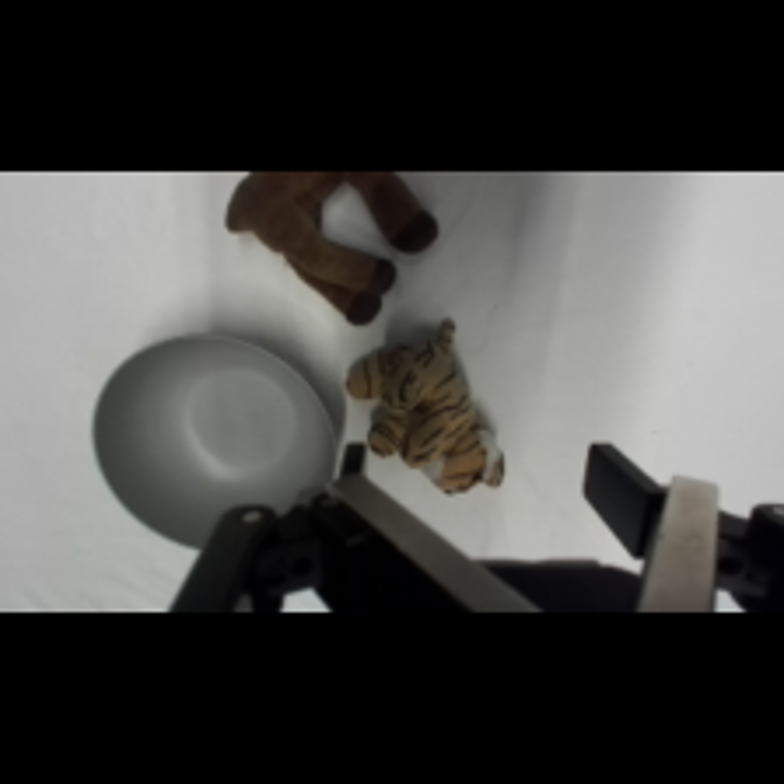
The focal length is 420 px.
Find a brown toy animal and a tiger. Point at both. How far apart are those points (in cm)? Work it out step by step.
Brown toy animal: at (302, 236), depth ≈ 28.4 cm
Tiger: at (425, 407), depth ≈ 31.8 cm
Difference across the image ≈ 14.4 cm
Depth difference = 31.8 − 28.4 = 3.4 cm
Distance = √(difference across the image² + depth difference²) = √(14.4² + 3.4²) = 14.8 cm
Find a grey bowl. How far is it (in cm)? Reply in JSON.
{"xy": [211, 428], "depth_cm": 36.8}
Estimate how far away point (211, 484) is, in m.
0.379
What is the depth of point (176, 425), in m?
0.362
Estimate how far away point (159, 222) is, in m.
0.319
